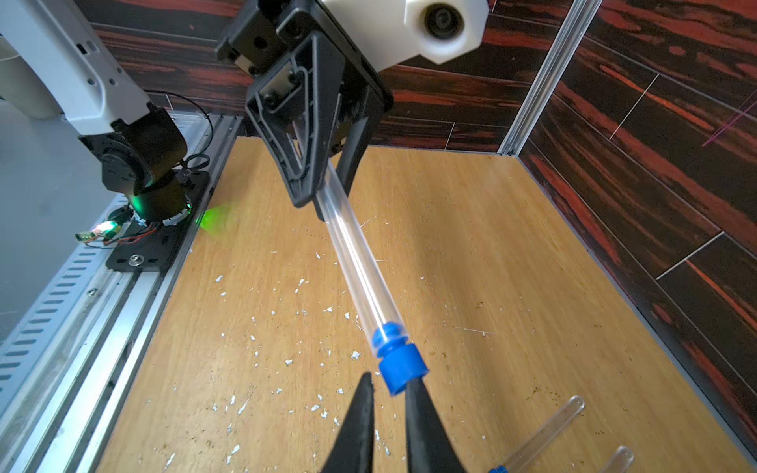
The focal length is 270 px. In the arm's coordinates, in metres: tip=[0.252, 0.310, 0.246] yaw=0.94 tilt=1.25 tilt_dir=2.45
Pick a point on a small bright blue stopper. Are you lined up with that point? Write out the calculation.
Small bright blue stopper: at (398, 364)
Where the gripper would land if it went straight down: (381, 392)
Error right in the picture ≈ 0.006 m
Error up in the picture ≈ 0.007 m
Picture right, in the arm's axes = (cos(yaw), sin(yaw)) = (cos(0.94), sin(0.94)) = (0.590, 0.808)
Picture up, in the arm's axes = (-sin(yaw), cos(yaw)) = (-0.808, 0.590)
Move = error right * picture right + error up * picture up = 0.006 * (0.590, 0.808) + 0.007 * (-0.808, 0.590) = (-0.002, 0.009) m
Target = tip + move = (0.252, 0.310) + (-0.002, 0.009) = (0.250, 0.319) m
Length of the move = sqrt((-0.002)^2 + 0.009^2) = 0.009 m
Lined up (within 0.02 m)? 0.009 < 0.02, so yes
